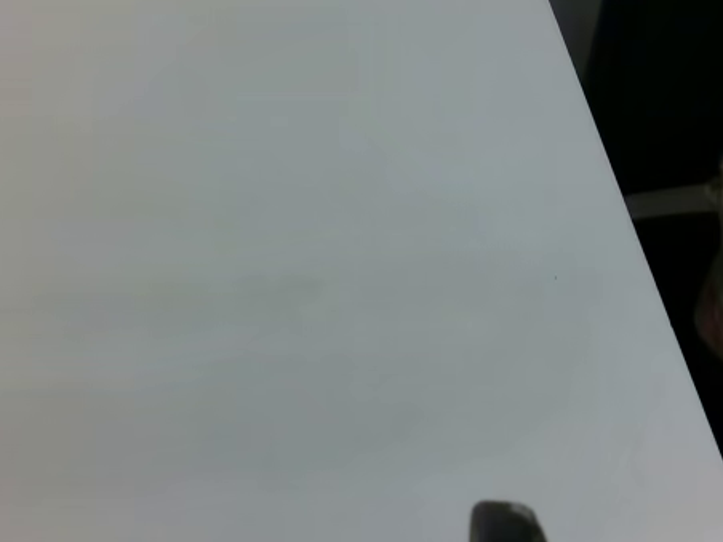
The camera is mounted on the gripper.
For this image, is pixel <629, 224> less than 30 centimetres away from the camera? -> No.
Depth of pixel <367, 7> from the viewer? No need to be exact. -> 66 centimetres.
Along the viewing direction, how far away is pixel <642, 374>? No need to be exact. -> 51 centimetres.
If I'm looking through this camera, how far away is pixel <59, 430>? No need to be exact. -> 47 centimetres.
